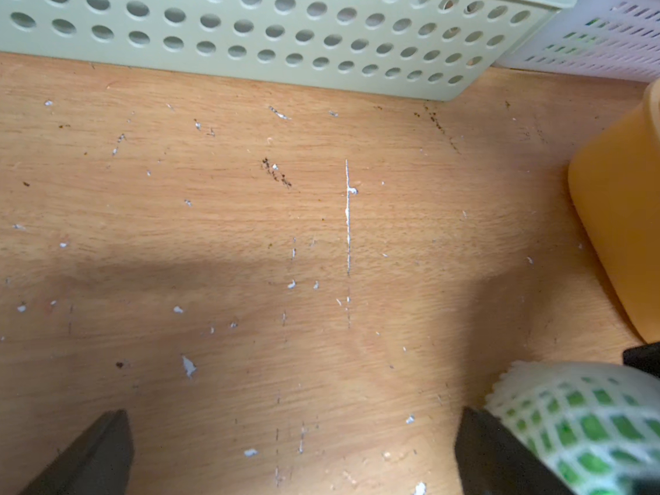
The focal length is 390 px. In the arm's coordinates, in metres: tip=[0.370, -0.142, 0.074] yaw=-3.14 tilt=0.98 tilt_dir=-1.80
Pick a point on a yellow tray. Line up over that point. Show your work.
Yellow tray: pixel (645, 230)
Spot straight below the gripper: (230, 429)
Offset right in the image ≈ 0.212 m
Offset up in the image ≈ 0.090 m
Image right, in the arm's axes = (cos(yaw), sin(yaw)) = (cos(-3.14), sin(-3.14)) = (-1.000, -0.002)
Image up, in the arm's axes = (-sin(yaw), cos(yaw)) = (0.002, -1.000)
Move = offset right · image right + offset up · image up = 0.212 · (-1.000, -0.002) + 0.090 · (0.002, -1.000) = (-0.212, -0.090) m
New position = tip + move = (0.370, -0.142) + (-0.212, -0.090) = (0.158, -0.232) m
Length of the move = √((-0.212)² + (-0.090)²) = 0.230 m
Lined up already (within 0.02 m)? 0.230 ≥ 0.02, so no
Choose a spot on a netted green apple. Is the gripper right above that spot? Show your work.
Netted green apple: pixel (586, 423)
Spot straight below the gripper: (230, 429)
Offset right in the image ≈ 0.105 m
Offset up in the image ≈ 0.002 m
Image right, in the arm's axes = (cos(yaw), sin(yaw)) = (cos(-3.14), sin(-3.14)) = (-1.000, -0.002)
Image up, in the arm's axes = (-sin(yaw), cos(yaw)) = (0.002, -1.000)
Move = offset right · image right + offset up · image up = 0.105 · (-1.000, -0.002) + 0.002 · (0.002, -1.000) = (-0.105, -0.002) m
New position = tip + move = (0.370, -0.142) + (-0.105, -0.002) = (0.265, -0.144) m
Length of the move = √((-0.105)² + (-0.002)²) = 0.105 m
Lined up (within 0.02 m)? 0.105 ≥ 0.02, so no
